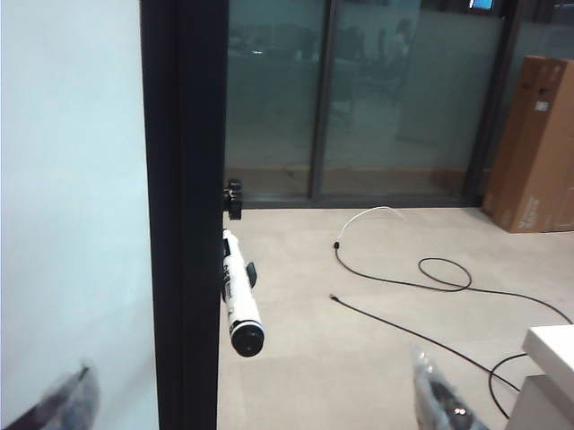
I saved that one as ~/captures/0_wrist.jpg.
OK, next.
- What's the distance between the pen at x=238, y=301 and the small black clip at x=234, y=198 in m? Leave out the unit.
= 0.05
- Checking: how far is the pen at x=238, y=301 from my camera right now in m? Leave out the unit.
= 0.20
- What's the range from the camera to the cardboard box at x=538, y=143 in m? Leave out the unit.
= 2.22
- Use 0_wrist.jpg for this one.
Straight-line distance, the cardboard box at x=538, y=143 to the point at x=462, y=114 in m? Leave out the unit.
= 0.45
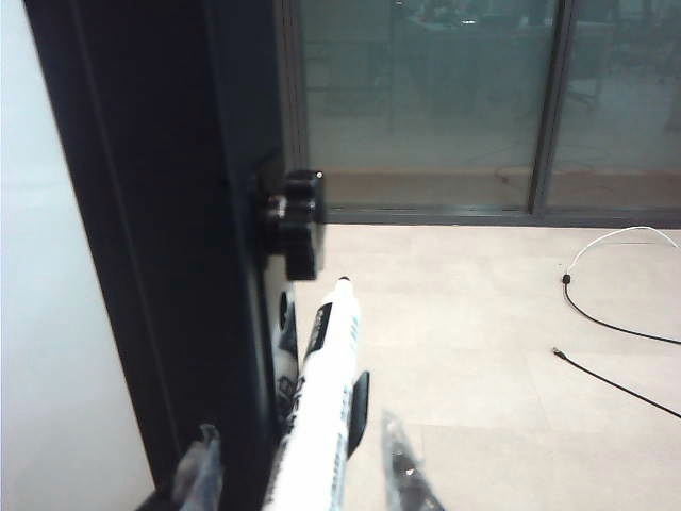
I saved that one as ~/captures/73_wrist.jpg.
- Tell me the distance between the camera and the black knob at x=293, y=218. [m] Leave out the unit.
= 0.10
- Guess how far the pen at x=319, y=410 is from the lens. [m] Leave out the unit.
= 0.12
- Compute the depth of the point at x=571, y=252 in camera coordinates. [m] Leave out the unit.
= 1.99
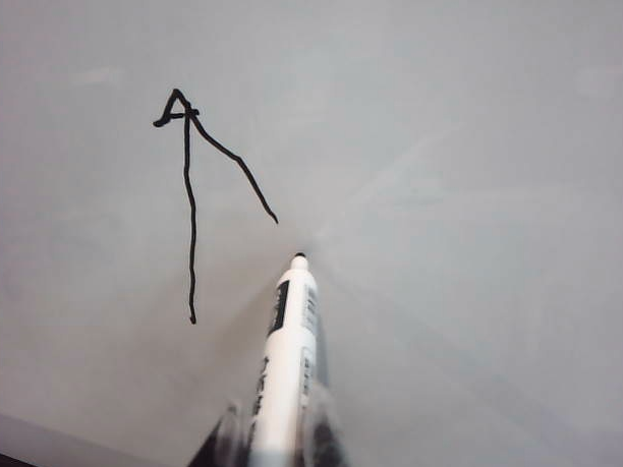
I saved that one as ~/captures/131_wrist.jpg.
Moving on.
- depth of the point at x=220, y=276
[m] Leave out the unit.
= 0.21
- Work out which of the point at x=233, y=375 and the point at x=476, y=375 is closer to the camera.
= point at x=476, y=375
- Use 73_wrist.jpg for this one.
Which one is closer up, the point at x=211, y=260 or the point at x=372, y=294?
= point at x=211, y=260
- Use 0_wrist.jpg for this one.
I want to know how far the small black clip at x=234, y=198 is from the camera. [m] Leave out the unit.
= 0.21
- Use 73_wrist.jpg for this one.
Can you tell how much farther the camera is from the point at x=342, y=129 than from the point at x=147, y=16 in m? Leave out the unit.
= 1.99
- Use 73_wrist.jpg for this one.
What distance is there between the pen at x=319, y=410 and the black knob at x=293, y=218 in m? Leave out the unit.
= 0.05
